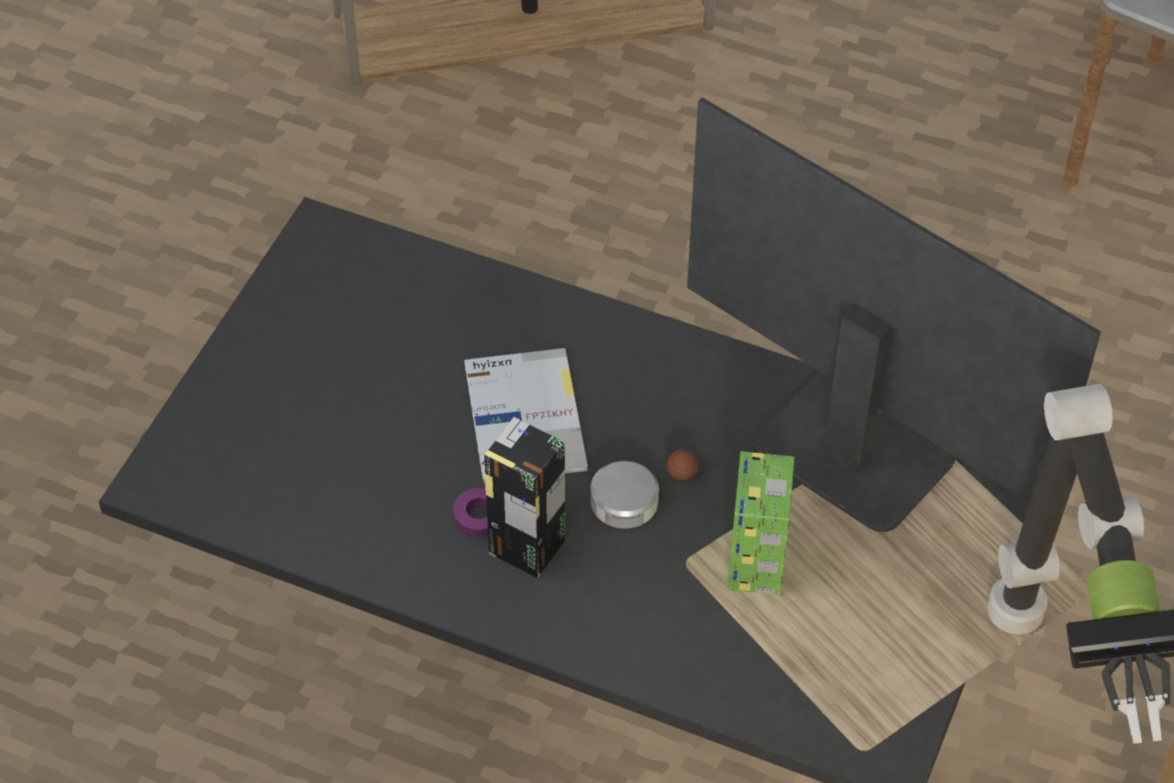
How far into the scene is the ball near <682, 465>, counting from the camera? No need to be exact. Spell it out.
Answer: Three hundred two centimetres
distance from camera to the can near <625, 494>? No need to be exact. Spell it out.
Answer: Two hundred ninety-nine centimetres
Tell me how far into the scene the book near <526, 399> sits, measured from the camera. No need to be exact. Spell it out.
Answer: Three hundred twelve centimetres
